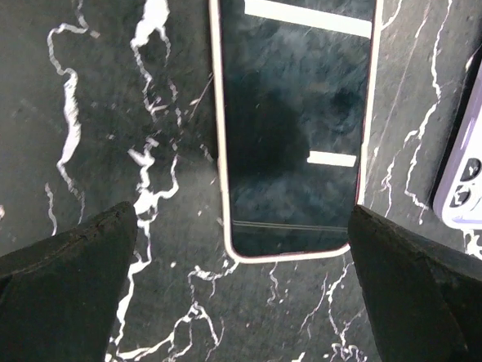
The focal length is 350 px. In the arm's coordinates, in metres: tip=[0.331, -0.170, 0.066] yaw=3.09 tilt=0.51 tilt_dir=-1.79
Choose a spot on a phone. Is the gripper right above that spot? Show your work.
Phone: at (295, 19)
Going straight down, the gripper lands at: (236, 179)
Gap right in the picture ≈ 0.026 m
Gap up in the picture ≈ 0.076 m
Picture right, in the arm's axes = (cos(yaw), sin(yaw)) = (cos(3.09), sin(3.09)) = (-0.999, 0.052)
Picture up, in the arm's axes = (-sin(yaw), cos(yaw)) = (-0.052, -0.999)
Move = gap right · picture right + gap up · picture up = 0.026 · (-0.999, 0.052) + 0.076 · (-0.052, -0.999) = (-0.030, -0.075) m
Target = tip + move = (0.331, -0.170) + (-0.030, -0.075) = (0.301, -0.245) m
Length of the move = √((-0.030)² + (-0.075)²) = 0.081 m
Lined up (within 0.02 m)? 0.081 ≥ 0.02, so no
